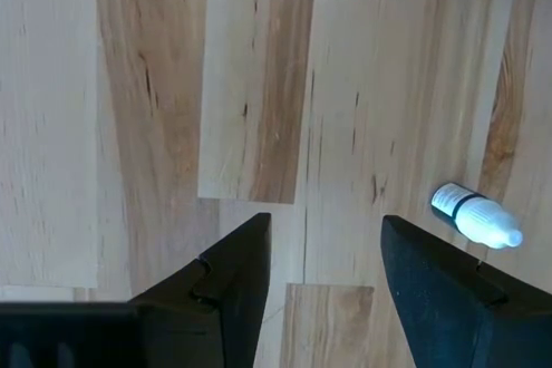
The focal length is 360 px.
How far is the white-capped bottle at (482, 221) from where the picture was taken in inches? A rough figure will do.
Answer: 5 inches
